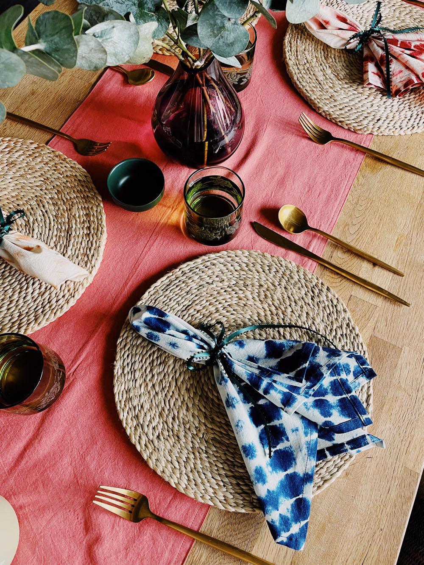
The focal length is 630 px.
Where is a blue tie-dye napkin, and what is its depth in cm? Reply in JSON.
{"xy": [276, 407], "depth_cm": 79.7}
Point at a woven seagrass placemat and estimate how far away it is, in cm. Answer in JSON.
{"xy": [193, 397], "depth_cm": 82.4}
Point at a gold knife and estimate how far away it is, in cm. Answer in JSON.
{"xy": [321, 261], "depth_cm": 91.4}
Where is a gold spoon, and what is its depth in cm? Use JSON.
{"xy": [302, 225], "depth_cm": 93.4}
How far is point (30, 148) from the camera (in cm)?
95.1
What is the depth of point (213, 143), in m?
0.91
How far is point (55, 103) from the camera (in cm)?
101.2
